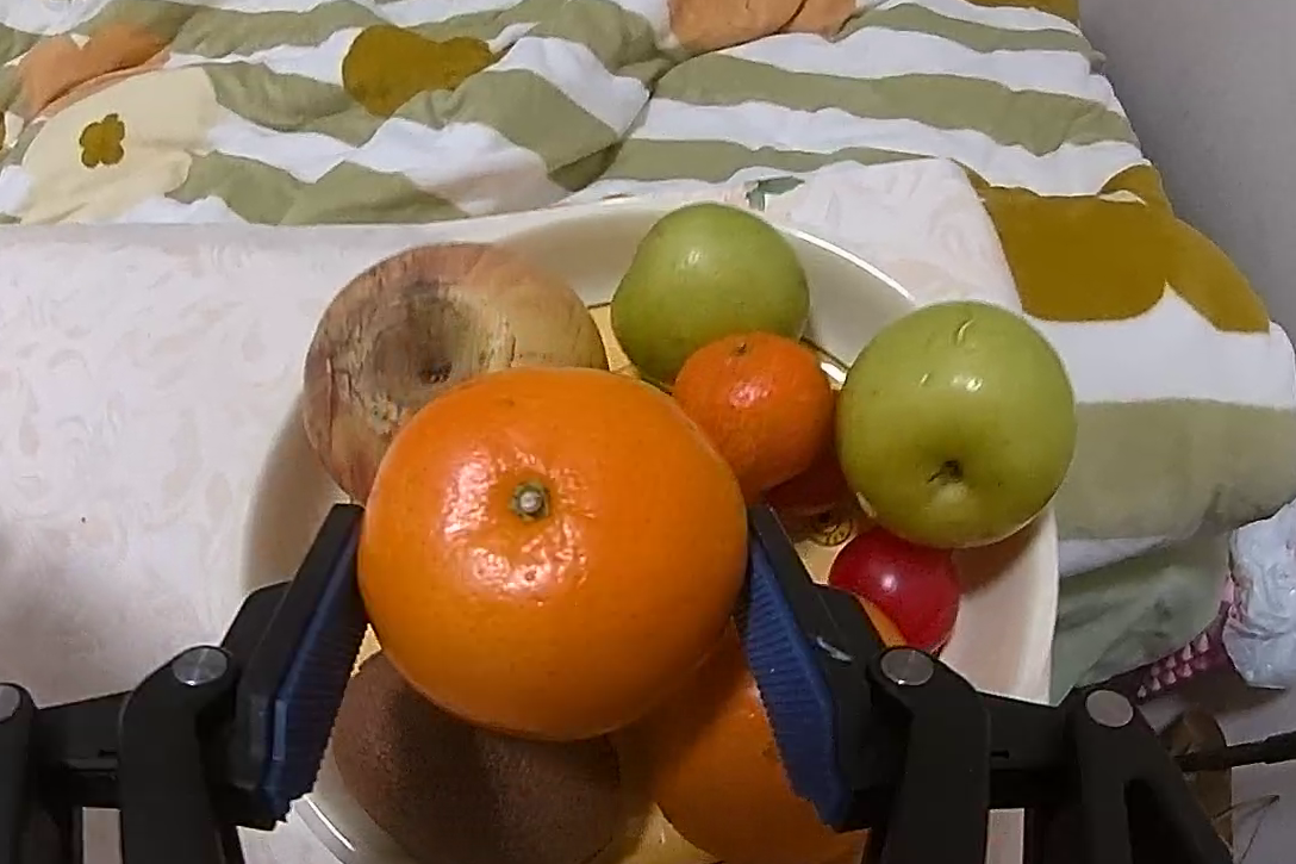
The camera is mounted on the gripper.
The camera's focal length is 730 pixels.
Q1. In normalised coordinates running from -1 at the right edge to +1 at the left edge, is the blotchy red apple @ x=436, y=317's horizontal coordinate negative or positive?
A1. positive

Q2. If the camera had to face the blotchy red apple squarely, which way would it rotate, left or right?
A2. left

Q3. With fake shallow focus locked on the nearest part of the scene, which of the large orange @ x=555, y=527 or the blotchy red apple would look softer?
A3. the blotchy red apple

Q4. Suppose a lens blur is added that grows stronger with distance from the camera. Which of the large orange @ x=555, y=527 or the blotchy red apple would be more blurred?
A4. the blotchy red apple

